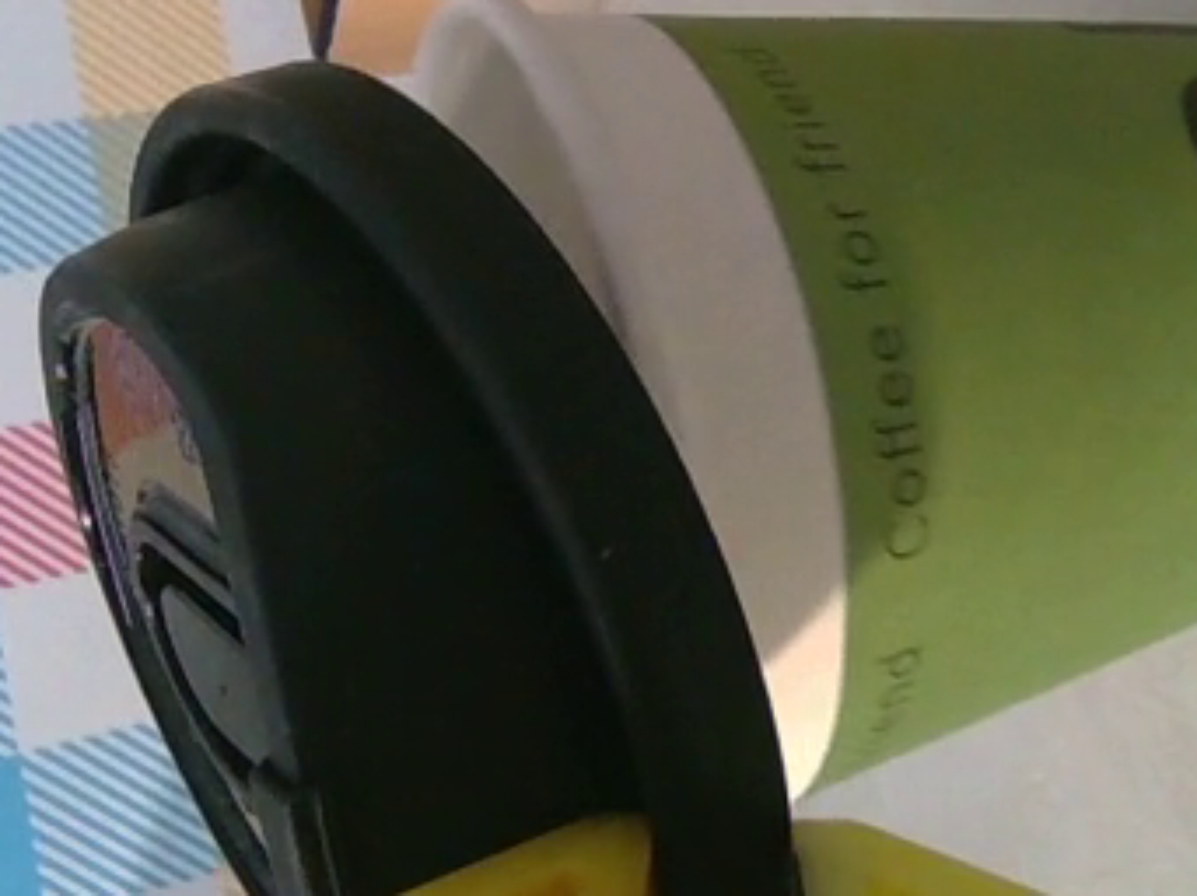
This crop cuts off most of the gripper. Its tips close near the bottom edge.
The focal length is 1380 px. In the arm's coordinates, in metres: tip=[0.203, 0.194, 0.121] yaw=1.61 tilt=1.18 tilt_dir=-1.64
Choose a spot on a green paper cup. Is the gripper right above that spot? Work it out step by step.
Green paper cup: pixel (1048, 337)
Going straight down, the gripper lands at: (723, 887)
Gap right in the image: about -0.021 m, ignoring height (the point only appears right of the landing spot because of the viewpoint)
Gap up in the image: about 0.027 m
Image right, in the arm's axes = (cos(yaw), sin(yaw)) = (cos(1.61), sin(1.61)) = (-0.039, 0.999)
Image up, in the arm's axes = (-sin(yaw), cos(yaw)) = (-0.999, -0.039)
Move = gap right * image right + gap up * image up = -0.021 * (-0.039, 0.999) + 0.027 * (-0.999, -0.039) = (-0.026, -0.022) m
New position = tip + move = (0.203, 0.194) + (-0.026, -0.022) = (0.177, 0.172) m
Length of the move = sqrt((-0.026)^2 + (-0.022)^2) = 0.034 m
Lined up (within 0.02 m)? 0.034 >= 0.02, so no
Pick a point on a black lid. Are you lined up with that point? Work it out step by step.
Black lid: pixel (418, 582)
Going straight down, the gripper lands at: (723, 887)
Gap right in the image: about -0.011 m
Gap up in the image: about 0.021 m
Image right, in the arm's axes = (cos(yaw), sin(yaw)) = (cos(1.61), sin(1.61)) = (-0.039, 0.999)
Image up, in the arm's axes = (-sin(yaw), cos(yaw)) = (-0.999, -0.039)
Move = gap right * image right + gap up * image up = -0.011 * (-0.039, 0.999) + 0.021 * (-0.999, -0.039) = (-0.021, -0.012) m
New position = tip + move = (0.203, 0.194) + (-0.021, -0.012) = (0.182, 0.182) m
Length of the move = sqrt((-0.021)^2 + (-0.012)^2) = 0.024 m
Lined up (within 0.02 m)? 0.024 >= 0.02, so no
